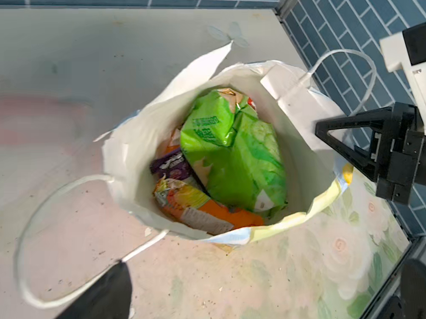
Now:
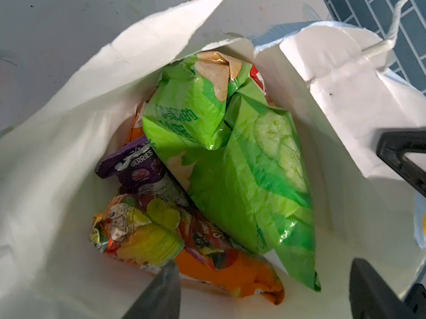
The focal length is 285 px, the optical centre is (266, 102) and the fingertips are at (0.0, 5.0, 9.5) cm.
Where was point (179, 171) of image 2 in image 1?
[201, 170]
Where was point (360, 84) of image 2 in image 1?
[301, 97]
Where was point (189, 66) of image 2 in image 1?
[214, 93]
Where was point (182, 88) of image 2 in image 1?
[211, 104]
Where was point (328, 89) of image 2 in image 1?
[287, 102]
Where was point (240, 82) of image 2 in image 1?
[242, 106]
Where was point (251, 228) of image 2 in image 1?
[250, 182]
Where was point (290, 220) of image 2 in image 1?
[272, 173]
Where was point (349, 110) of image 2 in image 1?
[299, 113]
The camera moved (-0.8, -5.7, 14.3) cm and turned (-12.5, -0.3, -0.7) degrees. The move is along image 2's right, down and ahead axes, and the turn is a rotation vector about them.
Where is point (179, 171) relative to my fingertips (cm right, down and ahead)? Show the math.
In image 1: (201, 170)
Lens distortion: small
Without the rotation = (201, 170) rotated by (12.5, 0.3, 0.7) degrees = (204, 106)
Shift in y = 106 - 171 = -65 px
Pixels from centre = 106 - 102 = 4 px
Depth = (focal length * move down - pixels from centre * move ahead) / shift = (285 * (-5.7) - 4 * 14.3) / (-65) = (-1624.5 - 57.2) / (-65) = -1681.7 / (-65) = 25.9 cm
Right of the camera ~ -7.8 cm
Down from the camera ~ 5.8 cm
Offset = (right, down, depth) - fingertips = (-7.8, 5.8, 25.9) - (0.0, 5.0, 9.5) = (-7.8, 0.8, 16.4) cm
Between the fingers? no
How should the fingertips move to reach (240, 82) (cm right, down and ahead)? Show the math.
In image 1: (242, 106)
Lens distortion: small
Without the rotation = (242, 106) rotated by (12.5, 0.3, 0.7) degrees = (243, 43)
Shift in y = 43 - 82 = -39 px
Pixels from centre = 43 - 102 = -59 px
Depth = (focal length * move down - pixels from centre * move ahead) / shift = (285 * (-5.7) - (-59) * 14.3) / (-39) = (-1624.5 - (-843.7)) / (-39) = -780.8 / (-39) = 20.0 cm
Right of the camera = (x - centre x) * depth / focal length = (240 - 266) * 20.0 / 285 = -1.8 cm
Down from the camera = (y - centre y) * depth / focal length = (82 - 102) * 20.0 / 285 = -1.4 cm
Offset = (right, down, depth) - fingertips = (-1.8, -1.4, 20.0) - (0.0, 5.0, 9.5) = (-1.8, -6.4, 10.5) cm
Between the fingers? no
